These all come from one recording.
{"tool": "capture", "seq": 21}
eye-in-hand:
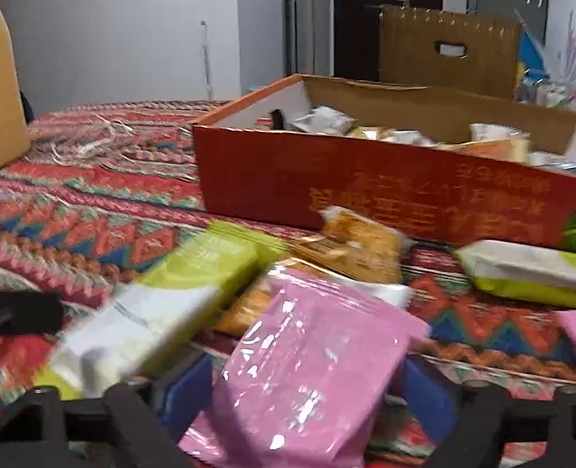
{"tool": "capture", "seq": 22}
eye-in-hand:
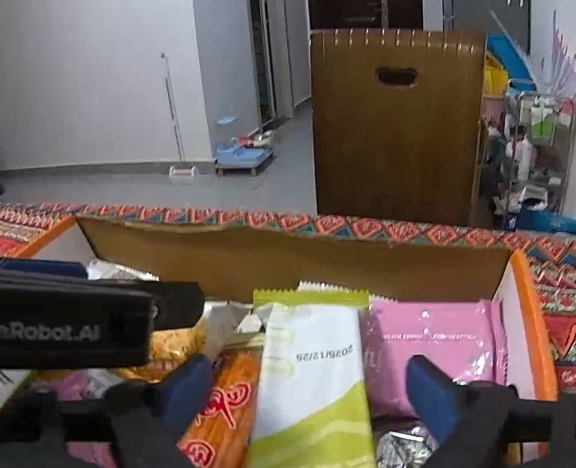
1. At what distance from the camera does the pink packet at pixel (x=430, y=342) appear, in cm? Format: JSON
{"value_cm": 19.9}
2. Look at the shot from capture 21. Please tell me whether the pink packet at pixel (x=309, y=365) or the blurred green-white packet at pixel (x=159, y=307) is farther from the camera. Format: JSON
{"value": "blurred green-white packet"}
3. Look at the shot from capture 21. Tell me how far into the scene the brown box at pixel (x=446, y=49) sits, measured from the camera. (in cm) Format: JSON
{"value_cm": 104.5}
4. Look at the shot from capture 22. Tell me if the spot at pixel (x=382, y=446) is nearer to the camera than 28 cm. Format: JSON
{"value": true}
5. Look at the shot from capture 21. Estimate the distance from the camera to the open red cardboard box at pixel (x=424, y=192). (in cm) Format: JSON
{"value_cm": 25.5}
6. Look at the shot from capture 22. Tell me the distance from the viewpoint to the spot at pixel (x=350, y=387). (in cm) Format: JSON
{"value_cm": 15.4}
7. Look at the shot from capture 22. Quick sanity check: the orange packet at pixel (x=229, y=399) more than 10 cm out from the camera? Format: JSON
{"value": true}
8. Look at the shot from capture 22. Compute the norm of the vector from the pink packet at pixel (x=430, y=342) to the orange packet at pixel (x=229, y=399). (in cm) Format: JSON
{"value_cm": 10.2}
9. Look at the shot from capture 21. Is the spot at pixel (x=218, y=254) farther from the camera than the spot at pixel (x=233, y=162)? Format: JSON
{"value": false}
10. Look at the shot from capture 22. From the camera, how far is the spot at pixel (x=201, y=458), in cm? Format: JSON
{"value_cm": 16.3}
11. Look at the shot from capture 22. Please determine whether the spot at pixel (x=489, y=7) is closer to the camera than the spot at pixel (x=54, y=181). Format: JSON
{"value": true}
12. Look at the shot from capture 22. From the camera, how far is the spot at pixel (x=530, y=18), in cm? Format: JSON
{"value_cm": 207.0}
